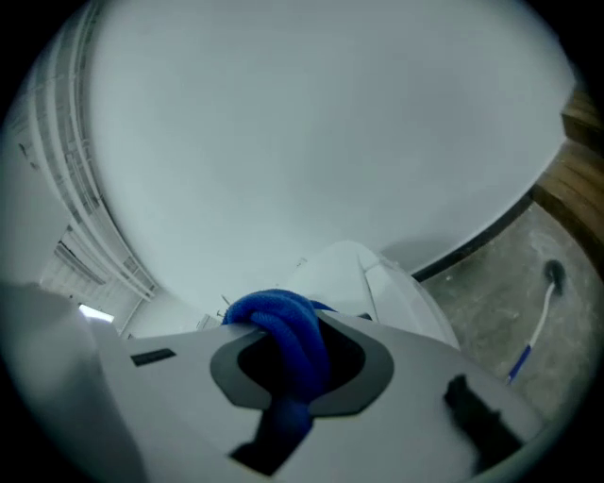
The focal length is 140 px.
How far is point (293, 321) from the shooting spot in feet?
0.248
